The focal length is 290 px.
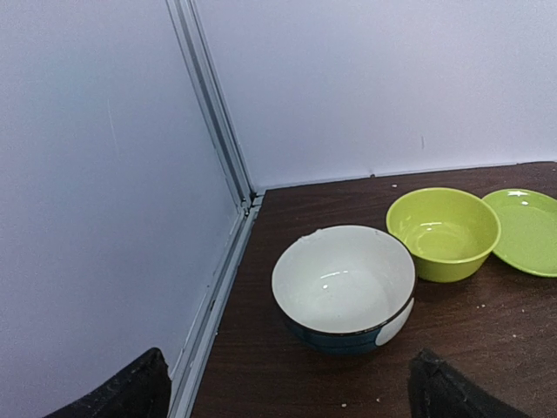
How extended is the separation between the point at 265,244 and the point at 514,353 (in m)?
0.30

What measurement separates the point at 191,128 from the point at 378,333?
348 mm

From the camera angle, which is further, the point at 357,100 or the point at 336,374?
the point at 357,100

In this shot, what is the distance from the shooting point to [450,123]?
0.40m

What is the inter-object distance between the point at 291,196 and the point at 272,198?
31mm

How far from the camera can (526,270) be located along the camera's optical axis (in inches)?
8.35

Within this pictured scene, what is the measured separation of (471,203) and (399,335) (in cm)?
15.7

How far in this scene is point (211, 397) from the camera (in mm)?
214

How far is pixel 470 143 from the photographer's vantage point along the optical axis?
1.343ft

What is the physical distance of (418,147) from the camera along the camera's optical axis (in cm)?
43.3

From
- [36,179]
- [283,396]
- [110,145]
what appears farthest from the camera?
[110,145]

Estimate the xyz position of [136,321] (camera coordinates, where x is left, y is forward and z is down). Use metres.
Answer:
(0.138, 0.235, 0.096)

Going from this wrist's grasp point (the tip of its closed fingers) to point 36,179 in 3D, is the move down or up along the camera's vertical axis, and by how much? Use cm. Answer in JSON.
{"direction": "up", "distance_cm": 8.0}

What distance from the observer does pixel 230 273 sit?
13.73 inches

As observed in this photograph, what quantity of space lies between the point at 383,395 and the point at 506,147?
0.45 metres

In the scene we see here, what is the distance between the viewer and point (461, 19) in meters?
0.30

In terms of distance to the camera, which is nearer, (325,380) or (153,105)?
(325,380)

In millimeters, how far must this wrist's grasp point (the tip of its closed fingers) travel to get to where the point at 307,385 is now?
142

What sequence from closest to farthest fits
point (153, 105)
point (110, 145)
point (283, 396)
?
point (283, 396), point (110, 145), point (153, 105)

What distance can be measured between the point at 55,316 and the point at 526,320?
1.251 feet

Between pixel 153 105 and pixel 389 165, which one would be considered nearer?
pixel 153 105

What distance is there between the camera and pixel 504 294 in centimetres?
22.0

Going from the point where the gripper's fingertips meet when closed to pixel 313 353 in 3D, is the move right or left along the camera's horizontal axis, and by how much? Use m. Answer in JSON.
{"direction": "right", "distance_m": 0.023}

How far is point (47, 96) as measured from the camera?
16.2 centimetres

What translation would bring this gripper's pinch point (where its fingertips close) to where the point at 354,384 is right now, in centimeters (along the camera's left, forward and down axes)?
(-5.3, 10.7, 7.7)

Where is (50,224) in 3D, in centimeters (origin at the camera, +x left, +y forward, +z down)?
(17.0, 16.4, 0.5)

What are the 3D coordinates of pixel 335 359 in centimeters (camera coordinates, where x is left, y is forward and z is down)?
(-4.2, 22.3, 11.8)
